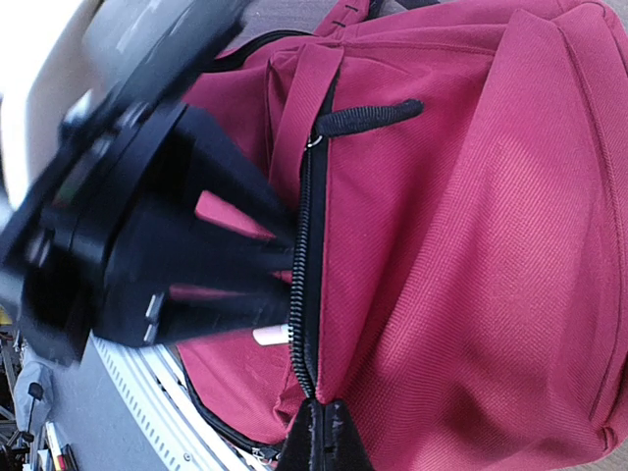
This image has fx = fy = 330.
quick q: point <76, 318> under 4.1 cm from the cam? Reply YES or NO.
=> NO
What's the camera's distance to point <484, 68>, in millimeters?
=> 141 mm
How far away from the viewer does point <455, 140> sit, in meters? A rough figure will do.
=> 0.13 m
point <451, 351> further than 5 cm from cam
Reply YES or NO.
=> YES
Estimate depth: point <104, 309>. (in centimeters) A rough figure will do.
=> 8 cm
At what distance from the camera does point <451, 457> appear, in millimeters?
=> 99 mm
